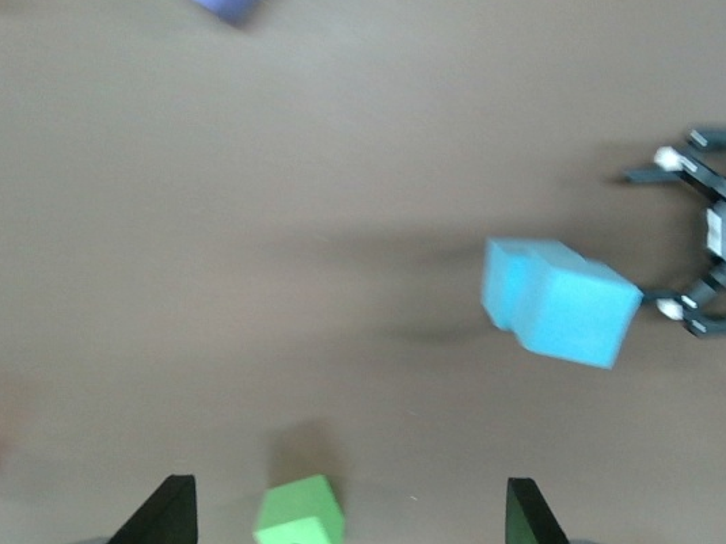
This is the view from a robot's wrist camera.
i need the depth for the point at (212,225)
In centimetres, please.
~45 centimetres
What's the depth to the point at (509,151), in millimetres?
~430 millimetres
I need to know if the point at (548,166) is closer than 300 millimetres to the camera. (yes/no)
no
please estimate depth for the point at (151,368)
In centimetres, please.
~49 centimetres
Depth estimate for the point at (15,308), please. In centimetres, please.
~48 centimetres
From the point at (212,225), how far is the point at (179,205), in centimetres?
~3 centimetres
